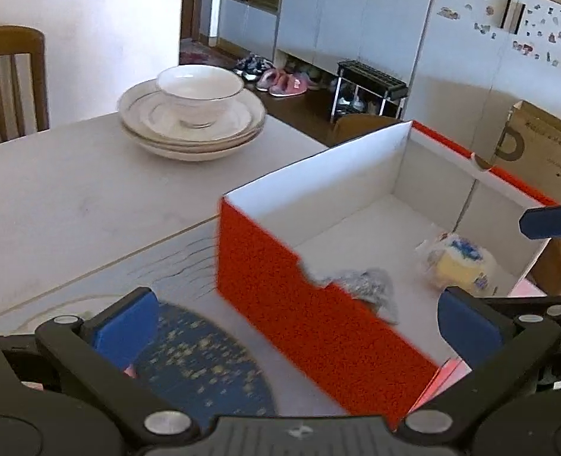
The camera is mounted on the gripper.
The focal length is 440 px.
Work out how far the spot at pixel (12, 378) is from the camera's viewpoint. 7 centimetres
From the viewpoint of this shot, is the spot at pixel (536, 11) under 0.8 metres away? no
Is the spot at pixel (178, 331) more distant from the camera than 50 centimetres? no
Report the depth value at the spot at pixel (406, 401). 26 centimetres
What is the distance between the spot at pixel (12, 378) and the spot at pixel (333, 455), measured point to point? 6 centimetres
